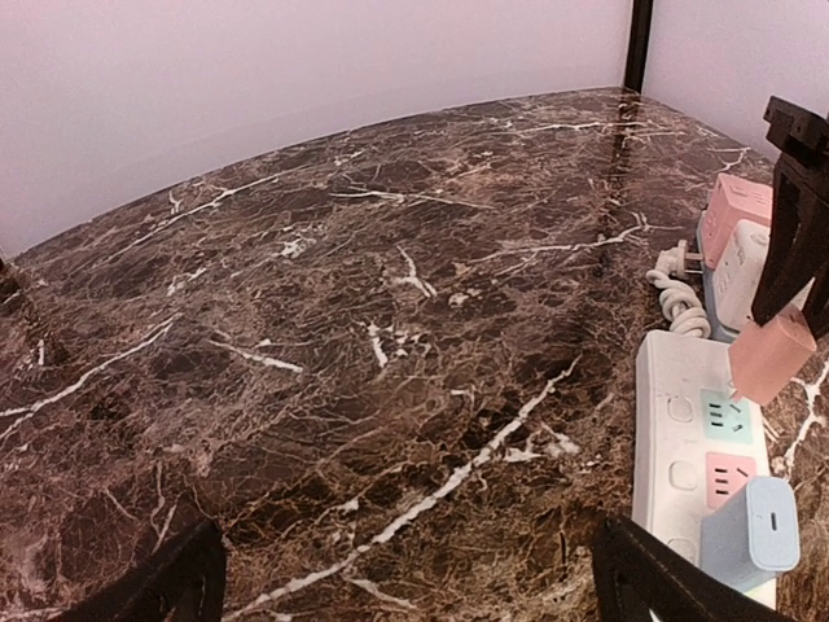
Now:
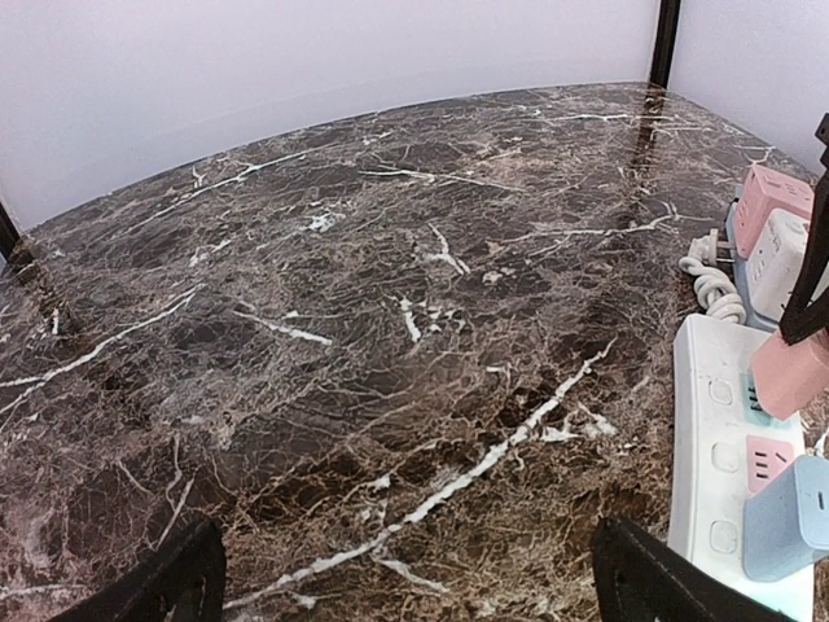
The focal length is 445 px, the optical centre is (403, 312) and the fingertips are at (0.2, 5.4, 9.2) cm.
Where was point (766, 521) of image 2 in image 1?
[724, 538]
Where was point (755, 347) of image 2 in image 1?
[717, 360]
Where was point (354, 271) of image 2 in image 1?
[324, 297]
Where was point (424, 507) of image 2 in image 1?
[391, 528]
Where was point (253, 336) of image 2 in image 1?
[228, 365]
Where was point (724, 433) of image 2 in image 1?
[683, 451]
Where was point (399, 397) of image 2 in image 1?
[367, 422]
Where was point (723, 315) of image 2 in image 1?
[686, 329]
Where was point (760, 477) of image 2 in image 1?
[720, 493]
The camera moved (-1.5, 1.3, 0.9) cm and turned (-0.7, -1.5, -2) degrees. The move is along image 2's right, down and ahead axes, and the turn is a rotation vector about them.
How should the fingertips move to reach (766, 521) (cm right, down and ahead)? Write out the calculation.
Match in image 1: (724, 538)
Lens distortion: too large to triangulate
Depth ≈ 12.4 cm
Right of the camera ≈ 14.7 cm
Down from the camera ≈ 8.5 cm
From the fingertips = (right, down, depth) − fingertips = (14.7, 8.5, 12.4) − (0.2, 5.4, 9.2) = (14.5, 3.1, 3.2) cm
Between the fingers? no
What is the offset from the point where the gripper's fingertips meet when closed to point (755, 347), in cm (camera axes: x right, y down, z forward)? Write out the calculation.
Match in image 1: (717, 360)
Lens distortion: too large to triangulate
Depth ≈ 21.4 cm
Right of the camera ≈ 21.7 cm
Down from the camera ≈ 2.2 cm
From the fingertips = (right, down, depth) − fingertips = (21.7, 2.2, 21.4) − (0.2, 5.4, 9.2) = (21.5, -3.2, 12.2) cm
Between the fingers? no
